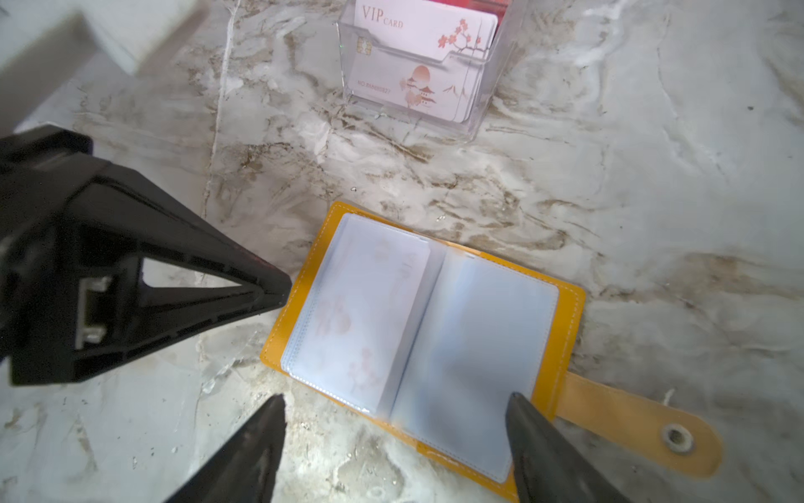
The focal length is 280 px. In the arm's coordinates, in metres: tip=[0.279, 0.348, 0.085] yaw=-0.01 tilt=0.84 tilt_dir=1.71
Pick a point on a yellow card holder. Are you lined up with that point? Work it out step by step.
Yellow card holder: at (626, 418)
Going straight down, the gripper lands at: (410, 392)
Error right in the image: about 0.098 m
Error up in the image: about -0.009 m
Image right, in the arm's axes = (cos(yaw), sin(yaw)) = (cos(-0.01), sin(-0.01)) = (1.000, -0.010)
Image up, in the arm's axes = (-sin(yaw), cos(yaw)) = (0.010, 1.000)
Move = error right * image right + error up * image up = 0.098 * (1.000, -0.010) + (-0.009) * (0.010, 1.000) = (0.098, -0.010) m
New position = tip + move = (0.279, 0.348) + (0.098, -0.010) = (0.377, 0.338) m
Length of the move = sqrt(0.098^2 + (-0.010)^2) = 0.099 m
Lined up (within 0.02 m)? 0.099 >= 0.02, so no
